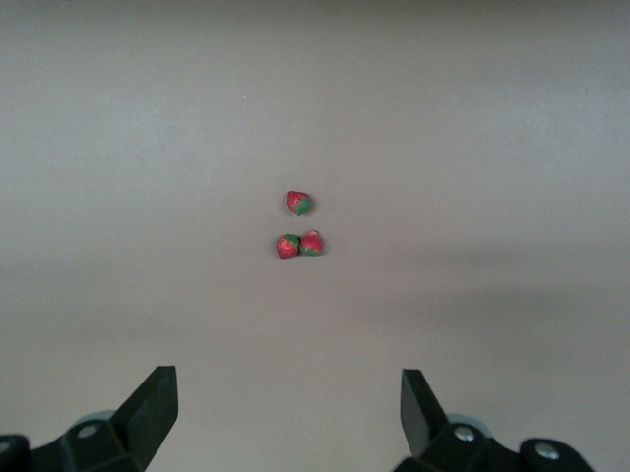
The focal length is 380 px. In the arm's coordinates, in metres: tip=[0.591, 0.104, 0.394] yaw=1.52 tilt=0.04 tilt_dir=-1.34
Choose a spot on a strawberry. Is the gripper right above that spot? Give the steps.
Strawberry: at (311, 245)
Going straight down, the gripper lands at: (317, 246)
Gap right in the picture: about -0.008 m
Gap up in the picture: about 0.003 m
Picture right, in the arm's axes = (cos(yaw), sin(yaw)) = (cos(1.52), sin(1.52)) = (0.051, 0.999)
Picture up, in the arm's axes = (-sin(yaw), cos(yaw)) = (-0.999, 0.051)
Move = gap right * picture right + gap up * picture up = -0.008 * (0.051, 0.999) + 0.003 * (-0.999, 0.051) = (-0.003, -0.008) m
Goal = tip + move = (0.591, 0.104) + (-0.003, -0.008) = (0.588, 0.096) m
Length of the move = sqrt((-0.003)^2 + (-0.008)^2) = 0.009 m
Lined up (within 0.02 m)? 0.009 < 0.02, so yes
